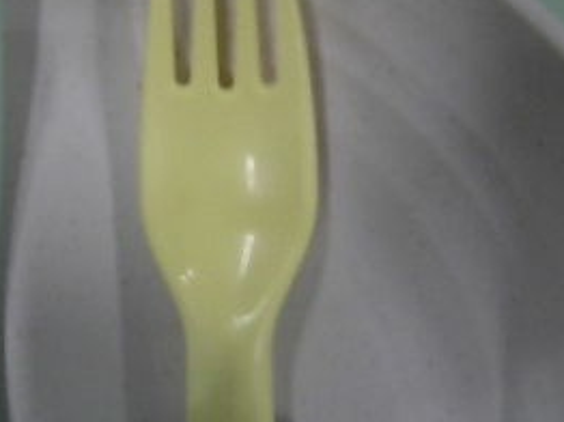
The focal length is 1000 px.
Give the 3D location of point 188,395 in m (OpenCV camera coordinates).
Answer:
(-0.014, 0.027, 0.149)

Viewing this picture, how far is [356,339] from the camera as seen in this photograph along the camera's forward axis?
6.22 inches

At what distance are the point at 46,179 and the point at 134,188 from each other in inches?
0.52

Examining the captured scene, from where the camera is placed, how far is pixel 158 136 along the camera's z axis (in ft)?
0.46

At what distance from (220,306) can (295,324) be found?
0.01 meters

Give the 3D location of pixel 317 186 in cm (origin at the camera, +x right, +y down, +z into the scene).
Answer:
(0.5, -0.4, 14.8)

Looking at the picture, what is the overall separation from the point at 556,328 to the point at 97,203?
7.0cm

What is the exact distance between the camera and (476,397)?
161mm

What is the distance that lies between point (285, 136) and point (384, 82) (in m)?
0.02

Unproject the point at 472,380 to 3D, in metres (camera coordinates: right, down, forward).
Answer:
(0.029, 0.026, 0.160)

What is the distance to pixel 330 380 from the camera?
6.26 inches

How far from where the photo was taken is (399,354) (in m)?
0.16

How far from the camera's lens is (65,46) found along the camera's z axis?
14.0 centimetres

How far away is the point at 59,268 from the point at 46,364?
0.61 inches

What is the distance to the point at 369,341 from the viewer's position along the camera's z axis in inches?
6.23

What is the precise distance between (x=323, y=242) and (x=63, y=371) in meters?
0.04

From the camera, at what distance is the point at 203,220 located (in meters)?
0.14

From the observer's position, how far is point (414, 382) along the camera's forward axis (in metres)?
0.16
